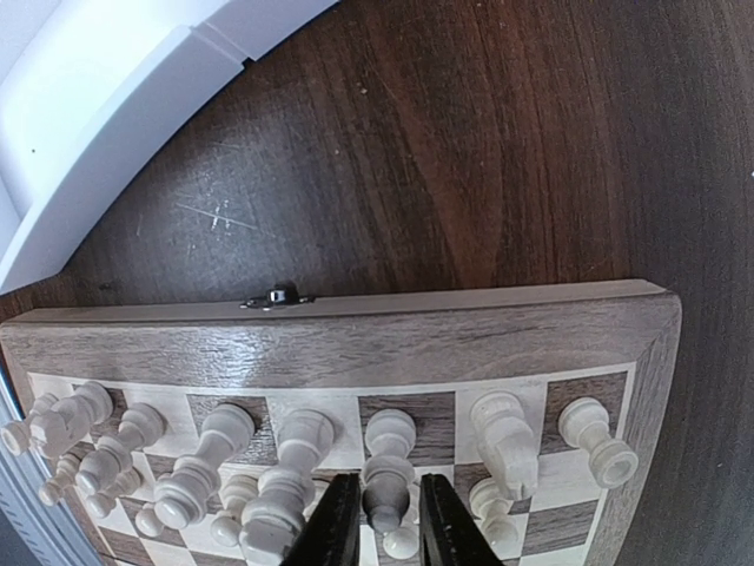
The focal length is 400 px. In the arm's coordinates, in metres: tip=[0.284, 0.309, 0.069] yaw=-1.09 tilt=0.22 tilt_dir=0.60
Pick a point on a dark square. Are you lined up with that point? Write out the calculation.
Dark square: pixel (430, 409)
Spot straight below the gripper: (389, 494)
Error right in the picture ≈ 0.013 m
Error up in the picture ≈ 0.007 m
Picture right, in the arm's axes = (cos(yaw), sin(yaw)) = (cos(-1.09), sin(-1.09)) = (0.462, -0.887)
Picture up, in the arm's axes = (-sin(yaw), cos(yaw)) = (0.887, 0.462)
Move = error right × picture right + error up × picture up = 0.013 × (0.462, -0.887) + 0.007 × (0.887, 0.462) = (0.012, -0.008) m
Target = tip + move = (0.284, 0.309) + (0.012, -0.008) = (0.296, 0.301) m
Length of the move = √(0.012² + (-0.008)²) = 0.014 m
Lined up (within 0.02 m)? 0.014 < 0.02, so yes
